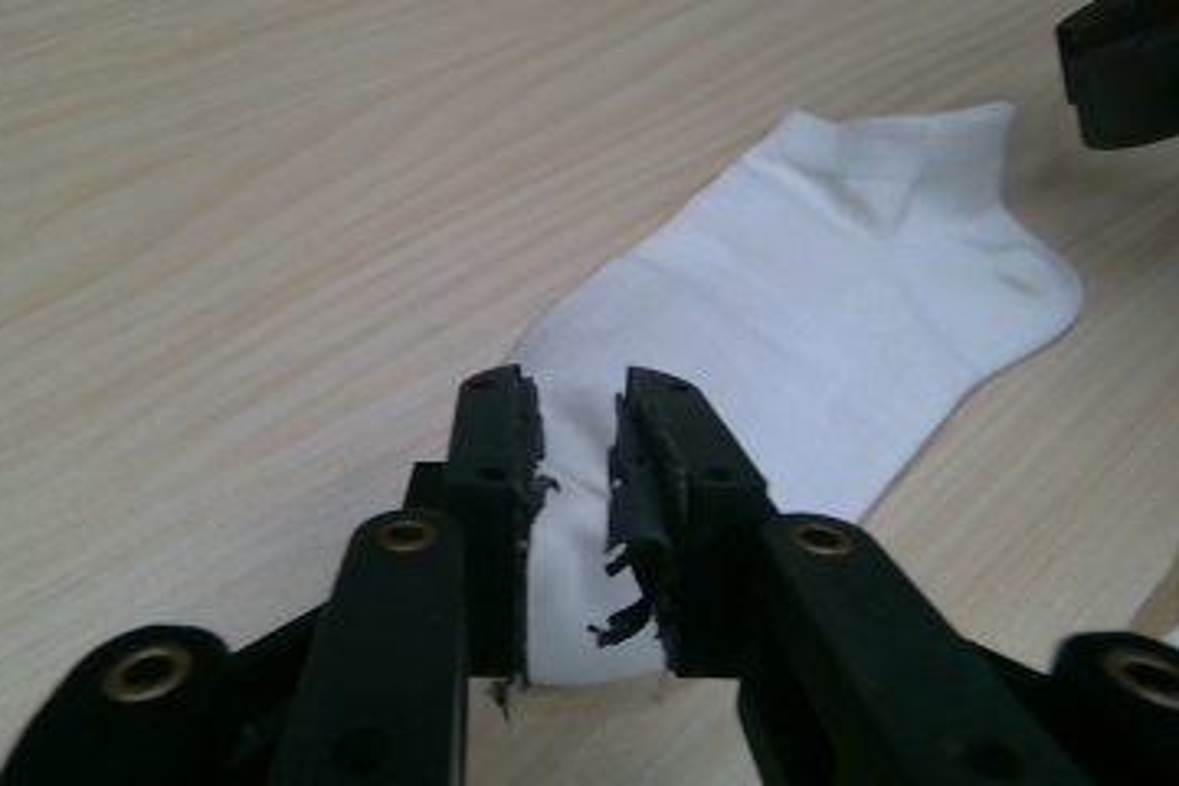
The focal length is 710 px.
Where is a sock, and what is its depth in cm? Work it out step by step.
Position in the image: (843, 286)
Endpoints: (646, 239), (865, 508)
Apparent size = √((865 − 646)² + (508 − 239)²) = 347 px
Physical size ≈ 8.2 cm
Distance from the camera = focal length × physical size ÷ apparent size = 710 × 8.2 ÷ 347 = 16.8 cm
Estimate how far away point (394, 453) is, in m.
0.144
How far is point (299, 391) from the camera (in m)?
0.149
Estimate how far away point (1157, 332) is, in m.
0.186
